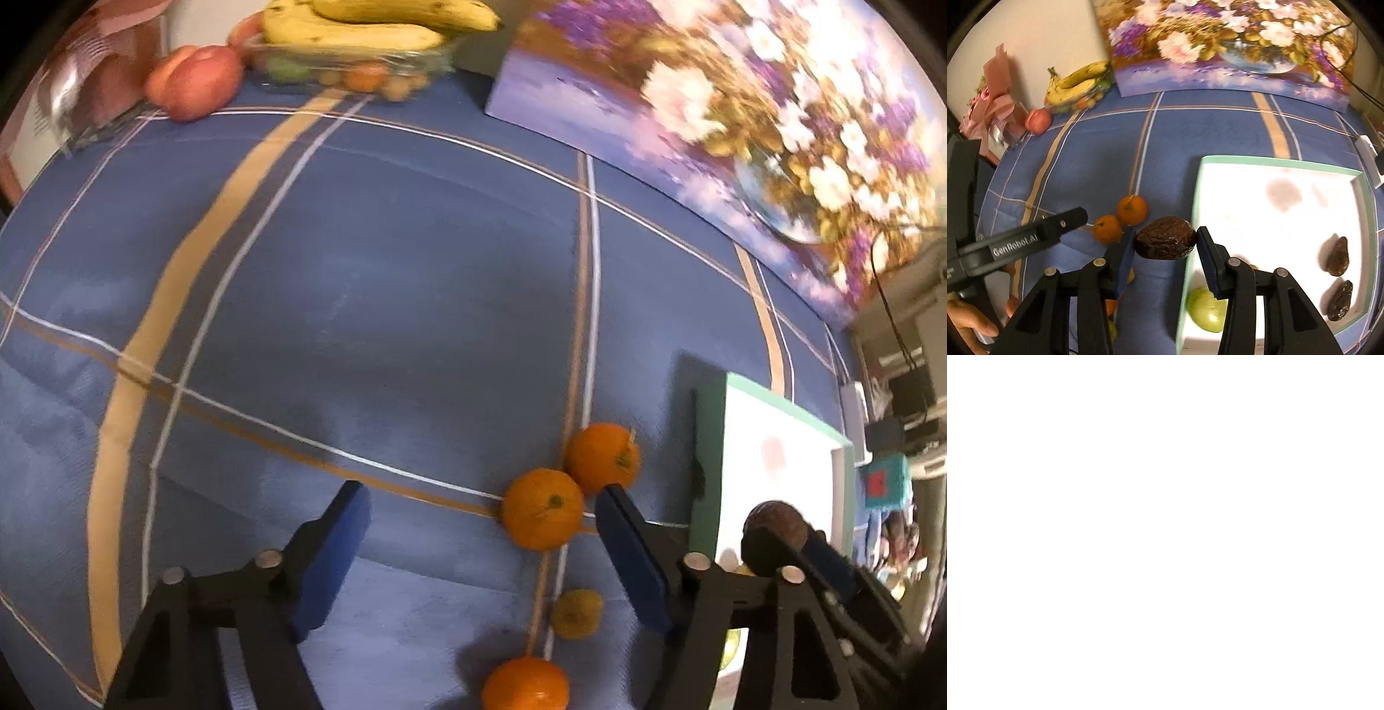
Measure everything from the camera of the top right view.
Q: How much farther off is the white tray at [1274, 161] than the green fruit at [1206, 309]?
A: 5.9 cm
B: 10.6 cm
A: A: 5.9 cm
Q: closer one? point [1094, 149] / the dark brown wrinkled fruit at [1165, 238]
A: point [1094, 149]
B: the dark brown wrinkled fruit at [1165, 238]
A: B: the dark brown wrinkled fruit at [1165, 238]
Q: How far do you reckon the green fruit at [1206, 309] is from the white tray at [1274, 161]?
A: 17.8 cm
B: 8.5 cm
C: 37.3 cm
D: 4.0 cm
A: A: 17.8 cm
